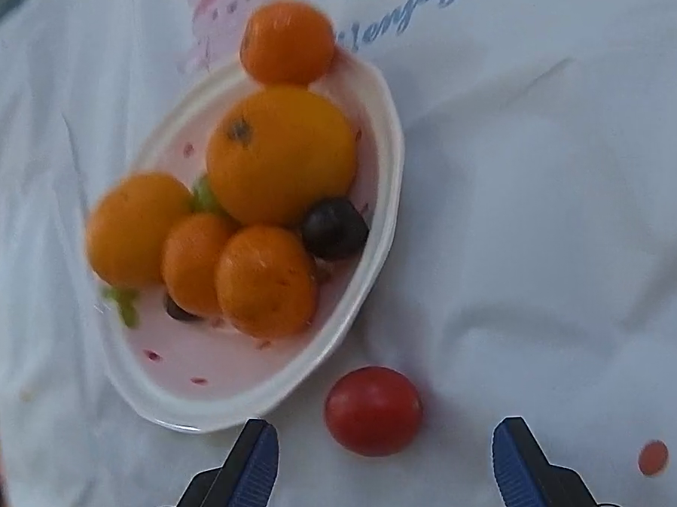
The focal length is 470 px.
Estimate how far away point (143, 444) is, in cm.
21.6
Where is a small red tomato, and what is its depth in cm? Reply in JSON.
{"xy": [374, 411], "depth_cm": 14.6}
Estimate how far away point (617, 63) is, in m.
0.137
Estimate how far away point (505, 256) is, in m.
0.150
